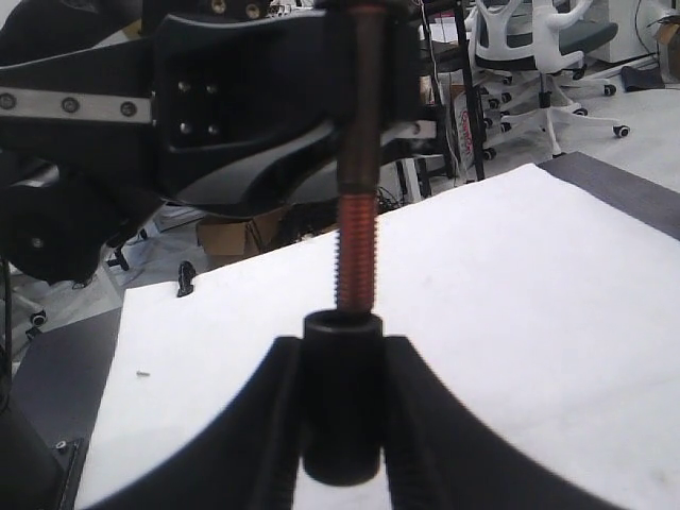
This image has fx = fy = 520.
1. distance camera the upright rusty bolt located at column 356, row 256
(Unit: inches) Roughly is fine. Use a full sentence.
The camera sees the upright rusty bolt located at column 356, row 256 at a depth of 4 inches.
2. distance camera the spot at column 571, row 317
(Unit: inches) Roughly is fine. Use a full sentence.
The camera sees the spot at column 571, row 317 at a depth of 18 inches.
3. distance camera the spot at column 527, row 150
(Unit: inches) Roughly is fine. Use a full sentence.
The camera sees the spot at column 527, row 150 at a depth of 103 inches.
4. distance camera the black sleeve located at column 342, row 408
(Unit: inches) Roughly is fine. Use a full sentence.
The camera sees the black sleeve located at column 342, row 408 at a depth of 4 inches.
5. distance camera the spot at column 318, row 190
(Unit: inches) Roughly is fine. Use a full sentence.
The camera sees the spot at column 318, row 190 at a depth of 7 inches.
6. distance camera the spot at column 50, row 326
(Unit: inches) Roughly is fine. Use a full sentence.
The camera sees the spot at column 50, row 326 at a depth of 91 inches.
